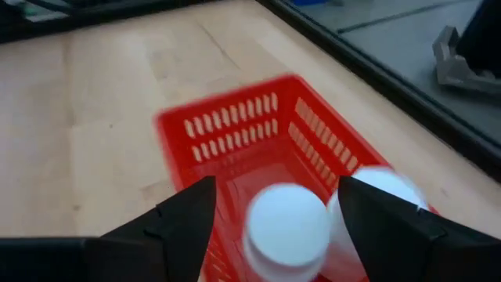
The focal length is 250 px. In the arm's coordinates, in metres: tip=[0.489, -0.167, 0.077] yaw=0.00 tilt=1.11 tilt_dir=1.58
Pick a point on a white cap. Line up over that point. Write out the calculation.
White cap: at (287, 224)
Where the gripper would land: (274, 199)
Error right in the image ≈ 0.005 m
Error up in the image ≈ -0.011 m
Image right, in the arm's axes = (cos(yaw), sin(yaw)) = (cos(0.00), sin(0.00)) = (1.000, 0.000)
Image up, in the arm's axes = (-sin(yaw), cos(yaw)) = (0.000, 1.000)
Move = error right · image right + error up · image up = 0.005 · (1.000, 0.000) + (-0.011) · (0.000, 1.000) = (0.005, -0.011) m
New position = tip + move = (0.489, -0.167) + (0.005, -0.011) = (0.494, -0.178) m
Length of the move = √(0.005² + (-0.011)²) = 0.012 m
Lined up before the move (within 0.02 m)? 0.012 < 0.02, so yes
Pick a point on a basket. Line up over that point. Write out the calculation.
Basket: at (261, 135)
Where the gripper would land: (274, 199)
Error right in the image ≈ -0.003 m
Error up in the image ≈ 0.090 m
Image right, in the arm's axes = (cos(yaw), sin(yaw)) = (cos(0.00), sin(0.00)) = (1.000, 0.000)
Image up, in the arm's axes = (-sin(yaw), cos(yaw)) = (0.000, 1.000)
Move = error right · image right + error up · image up = -0.003 · (1.000, 0.000) + 0.090 · (0.000, 1.000) = (-0.003, 0.090) m
New position = tip + move = (0.489, -0.167) + (-0.003, 0.090) = (0.486, -0.077) m
Length of the move = √((-0.003)² + 0.090²) = 0.090 m
Lined up before the move (within 0.02 m)? 0.090 ≥ 0.02, so no
